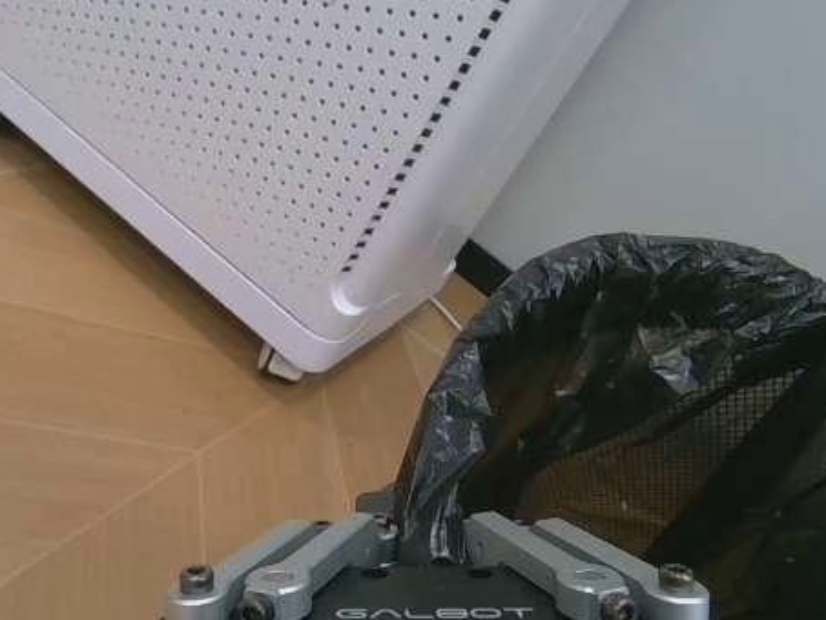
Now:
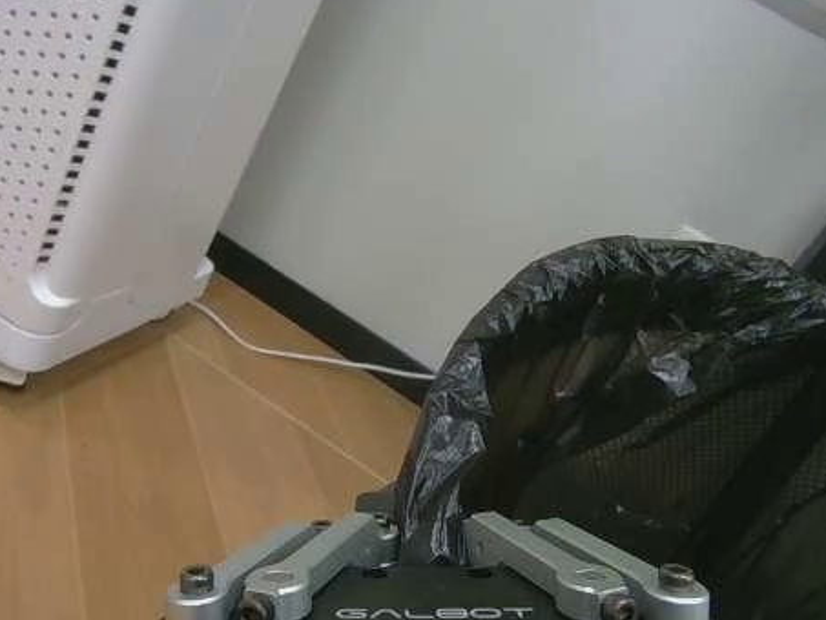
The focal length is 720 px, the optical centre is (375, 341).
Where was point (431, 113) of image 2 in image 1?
[697, 117]
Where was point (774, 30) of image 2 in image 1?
out of view
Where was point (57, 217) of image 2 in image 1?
[368, 231]
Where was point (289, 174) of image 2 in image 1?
[527, 168]
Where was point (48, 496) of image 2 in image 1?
[327, 497]
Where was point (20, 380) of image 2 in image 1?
[297, 376]
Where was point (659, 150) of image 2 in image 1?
out of view
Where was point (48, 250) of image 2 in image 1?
[352, 261]
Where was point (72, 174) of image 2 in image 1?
[391, 191]
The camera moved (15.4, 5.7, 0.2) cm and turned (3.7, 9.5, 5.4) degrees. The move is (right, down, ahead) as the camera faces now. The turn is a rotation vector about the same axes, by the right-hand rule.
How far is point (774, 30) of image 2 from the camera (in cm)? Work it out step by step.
Same point in image 1: out of view, so can't triangulate
Depth by eye ≈ 84.9 cm
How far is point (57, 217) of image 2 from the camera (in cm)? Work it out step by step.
Same point in image 1: (368, 231)
Lens distortion: small
Without the rotation = (368, 231) rotated by (-3.7, -9.5, -5.4) degrees = (240, 284)
Disparity in x = 240 − 57 = 183 px
Pixels from centre = 240 − 375 = -135 px
Depth = (focal length × move right − pixels from centre × move ahead) ÷ disparity = (720 × 15.4 − (-135) × 0.2) ÷ 183 = (11088 − (-27)) ÷ 183 = 11115 ÷ 183 = 60.7 cm
